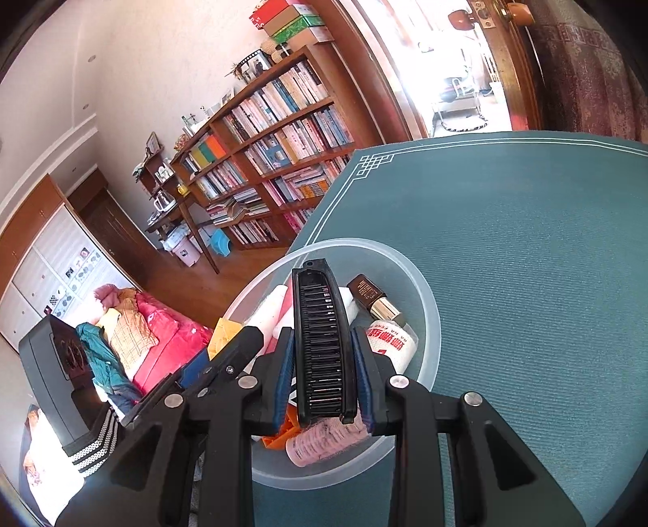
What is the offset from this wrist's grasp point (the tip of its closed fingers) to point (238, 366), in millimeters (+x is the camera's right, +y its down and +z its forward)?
(-50, 21, 6)

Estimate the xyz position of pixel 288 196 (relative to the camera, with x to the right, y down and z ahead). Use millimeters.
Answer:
(-200, -474, 1539)

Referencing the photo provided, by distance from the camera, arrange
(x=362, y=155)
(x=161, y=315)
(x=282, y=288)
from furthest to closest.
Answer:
(x=161, y=315), (x=362, y=155), (x=282, y=288)

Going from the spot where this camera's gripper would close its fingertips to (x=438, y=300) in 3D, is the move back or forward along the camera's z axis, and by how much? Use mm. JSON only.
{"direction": "forward", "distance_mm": 55}

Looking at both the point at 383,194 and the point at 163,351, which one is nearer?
the point at 383,194

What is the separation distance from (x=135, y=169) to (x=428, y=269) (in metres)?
3.19

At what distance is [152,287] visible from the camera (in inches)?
121.85

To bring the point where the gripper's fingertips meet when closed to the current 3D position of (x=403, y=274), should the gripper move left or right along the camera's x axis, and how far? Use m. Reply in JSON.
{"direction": "right", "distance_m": 0.061}

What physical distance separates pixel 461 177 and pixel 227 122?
1.45 metres

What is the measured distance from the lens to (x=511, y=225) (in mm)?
183

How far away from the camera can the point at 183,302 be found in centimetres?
219.1

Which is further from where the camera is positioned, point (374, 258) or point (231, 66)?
point (231, 66)

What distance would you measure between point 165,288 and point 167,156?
5.544ft

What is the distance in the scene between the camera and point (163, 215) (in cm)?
204.2

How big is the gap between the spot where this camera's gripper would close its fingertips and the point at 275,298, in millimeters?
128

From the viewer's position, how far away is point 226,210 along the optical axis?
1.83 m

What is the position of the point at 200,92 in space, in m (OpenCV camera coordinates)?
(-0.818, -1.225, 1.233)

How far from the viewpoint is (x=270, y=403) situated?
0.07 metres

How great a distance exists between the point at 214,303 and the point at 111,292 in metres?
0.93

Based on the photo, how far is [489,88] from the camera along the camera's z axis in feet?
6.78

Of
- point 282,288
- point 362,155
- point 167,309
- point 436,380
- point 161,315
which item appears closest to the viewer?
point 436,380

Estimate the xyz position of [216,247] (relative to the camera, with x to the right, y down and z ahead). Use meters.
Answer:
(-1.056, -0.242, 2.383)

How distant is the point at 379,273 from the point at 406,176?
200 millimetres

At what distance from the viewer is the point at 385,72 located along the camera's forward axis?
33.70 inches

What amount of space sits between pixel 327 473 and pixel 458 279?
6.84 inches

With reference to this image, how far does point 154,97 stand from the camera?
1.38m
